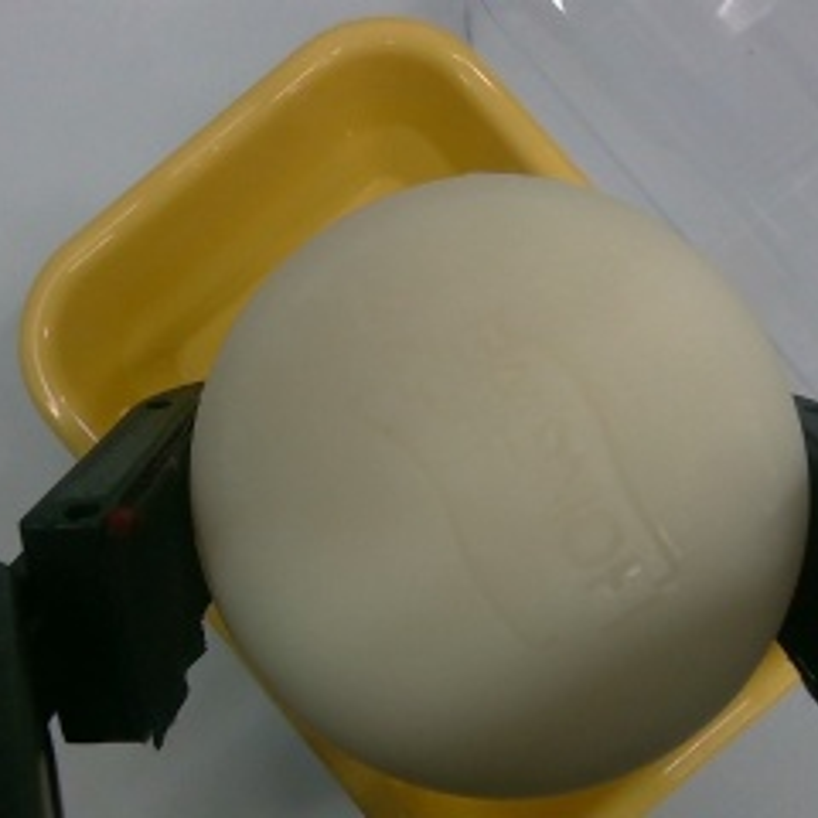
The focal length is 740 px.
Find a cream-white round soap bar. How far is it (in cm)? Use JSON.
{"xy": [502, 489], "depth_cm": 7.0}
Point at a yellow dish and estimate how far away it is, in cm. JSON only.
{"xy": [380, 114], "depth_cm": 13.8}
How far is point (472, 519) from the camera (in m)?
0.070
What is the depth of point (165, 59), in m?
0.159
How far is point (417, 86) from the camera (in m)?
0.129
